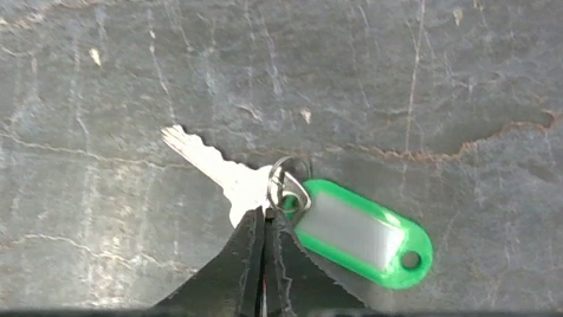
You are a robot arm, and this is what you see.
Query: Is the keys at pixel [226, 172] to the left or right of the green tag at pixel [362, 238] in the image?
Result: left
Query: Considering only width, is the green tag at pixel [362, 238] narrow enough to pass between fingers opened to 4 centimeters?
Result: yes
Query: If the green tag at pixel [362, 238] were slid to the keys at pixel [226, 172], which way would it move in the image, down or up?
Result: up
